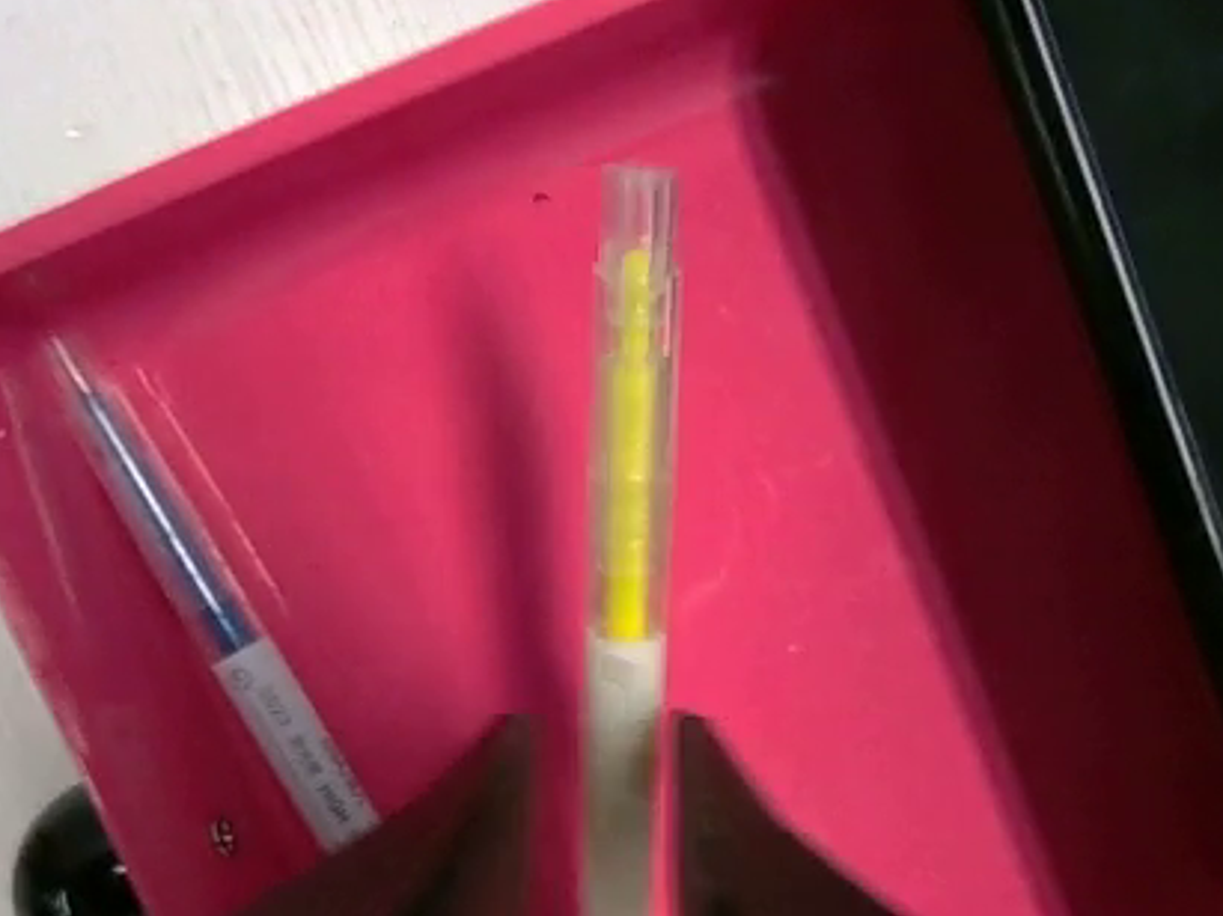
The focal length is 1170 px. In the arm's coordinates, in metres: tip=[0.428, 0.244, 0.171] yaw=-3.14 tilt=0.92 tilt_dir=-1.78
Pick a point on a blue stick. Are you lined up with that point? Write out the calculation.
Blue stick: pixel (174, 551)
Where the gripper would land, going straight down: (600, 742)
Error right in the image ≈ -0.056 m
Error up in the image ≈ 0.025 m
Image right, in the arm's axes = (cos(yaw), sin(yaw)) = (cos(-3.14), sin(-3.14)) = (-1.000, -0.002)
Image up, in the arm's axes = (-sin(yaw), cos(yaw)) = (0.002, -1.000)
Move = error right · image right + error up · image up = -0.056 · (-1.000, -0.002) + 0.025 · (0.002, -1.000) = (0.056, -0.025) m
Target = tip + move = (0.428, 0.244) + (0.056, -0.025) = (0.484, 0.219) m
Length of the move = √(0.056² + (-0.025)²) = 0.061 m
Lined up (within 0.02 m)? 0.061 ≥ 0.02, so no
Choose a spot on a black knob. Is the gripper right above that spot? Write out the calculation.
Black knob: pixel (78, 878)
Where the gripper would land, going straight down: (600, 742)
Error right in the image ≈ -0.067 m
Error up in the image ≈ -0.022 m
Image right, in the arm's axes = (cos(yaw), sin(yaw)) = (cos(-3.14), sin(-3.14)) = (-1.000, -0.002)
Image up, in the arm's axes = (-sin(yaw), cos(yaw)) = (0.002, -1.000)
Move = error right · image right + error up · image up = -0.067 · (-1.000, -0.002) + (-0.022) · (0.002, -1.000) = (0.067, 0.022) m
Target = tip + move = (0.428, 0.244) + (0.067, 0.022) = (0.495, 0.266) m
Length of the move = √(0.067² + 0.022²) = 0.071 m
Lined up (within 0.02 m)? 0.071 ≥ 0.02, so no
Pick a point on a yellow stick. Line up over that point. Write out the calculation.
Yellow stick: pixel (626, 566)
Where the gripper would land, going straight down: (600, 742)
Error right in the image ≈ 0.003 m
Error up in the image ≈ 0.022 m
Image right, in the arm's axes = (cos(yaw), sin(yaw)) = (cos(-3.14), sin(-3.14)) = (-1.000, -0.002)
Image up, in the arm's axes = (-sin(yaw), cos(yaw)) = (0.002, -1.000)
Move = error right · image right + error up · image up = 0.003 · (-1.000, -0.002) + 0.022 · (0.002, -1.000) = (-0.003, -0.022) m
Target = tip + move = (0.428, 0.244) + (-0.003, -0.022) = (0.425, 0.222) m
Length of the move = √((-0.003)² + (-0.022)²) = 0.022 m
Already lined up (within 0.02 m)? 0.022 ≥ 0.02, so no
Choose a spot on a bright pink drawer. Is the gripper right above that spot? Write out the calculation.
Bright pink drawer: pixel (888, 626)
Where the gripper would land, going straight down: (600, 742)
Error right in the image ≈ 0.053 m
Error up in the image ≈ 0.015 m
Image right, in the arm's axes = (cos(yaw), sin(yaw)) = (cos(-3.14), sin(-3.14)) = (-1.000, -0.002)
Image up, in the arm's axes = (-sin(yaw), cos(yaw)) = (0.002, -1.000)
Move = error right · image right + error up · image up = 0.053 · (-1.000, -0.002) + 0.015 · (0.002, -1.000) = (-0.053, -0.015) m
Target = tip + move = (0.428, 0.244) + (-0.053, -0.015) = (0.375, 0.229) m
Length of the move = √((-0.053)² + (-0.015)²) = 0.055 m
Lined up (within 0.02 m)? 0.055 ≥ 0.02, so no
